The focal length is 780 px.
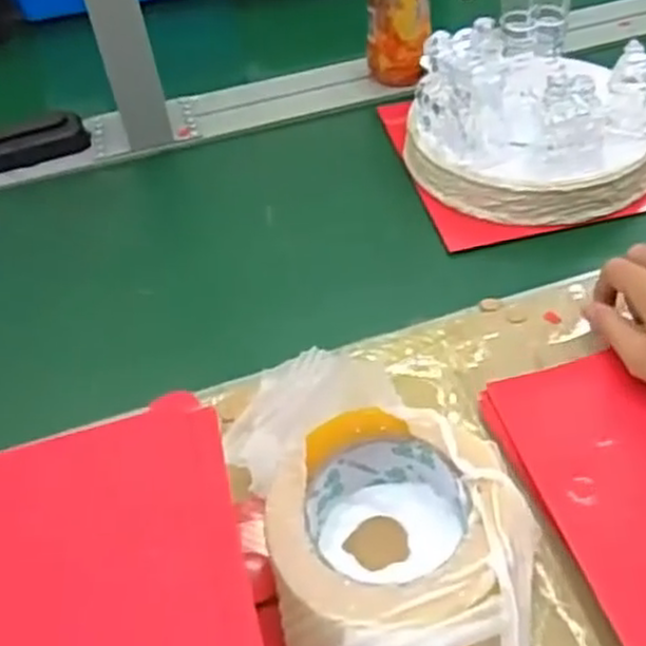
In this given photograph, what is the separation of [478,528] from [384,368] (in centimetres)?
15.7

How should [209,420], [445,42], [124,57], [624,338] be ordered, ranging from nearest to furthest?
[209,420] → [624,338] → [445,42] → [124,57]

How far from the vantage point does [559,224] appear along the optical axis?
588mm

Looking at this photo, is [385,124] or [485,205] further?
[385,124]

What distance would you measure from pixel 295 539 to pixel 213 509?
0.128 ft

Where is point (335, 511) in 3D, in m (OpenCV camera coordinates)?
(0.007, 0.097, 0.416)

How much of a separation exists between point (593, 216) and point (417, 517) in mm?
296

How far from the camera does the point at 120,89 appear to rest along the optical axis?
0.676 meters

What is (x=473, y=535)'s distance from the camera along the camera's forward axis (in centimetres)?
35.3

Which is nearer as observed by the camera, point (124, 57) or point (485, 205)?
point (485, 205)

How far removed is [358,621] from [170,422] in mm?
131

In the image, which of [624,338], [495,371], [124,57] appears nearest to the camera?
[624,338]

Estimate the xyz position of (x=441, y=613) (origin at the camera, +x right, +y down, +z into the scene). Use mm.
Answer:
(50, 120, 331)

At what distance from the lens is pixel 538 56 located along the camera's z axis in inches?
24.17

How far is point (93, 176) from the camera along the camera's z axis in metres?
0.735

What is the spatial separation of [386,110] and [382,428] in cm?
42.1

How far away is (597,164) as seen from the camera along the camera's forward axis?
1.871 feet

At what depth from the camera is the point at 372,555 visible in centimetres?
40.3

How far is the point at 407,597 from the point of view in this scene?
1.108 feet

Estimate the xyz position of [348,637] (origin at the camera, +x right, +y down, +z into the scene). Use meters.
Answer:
(0.011, 0.128, 0.331)

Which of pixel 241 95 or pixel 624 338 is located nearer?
pixel 624 338

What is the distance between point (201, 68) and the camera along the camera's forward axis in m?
1.048
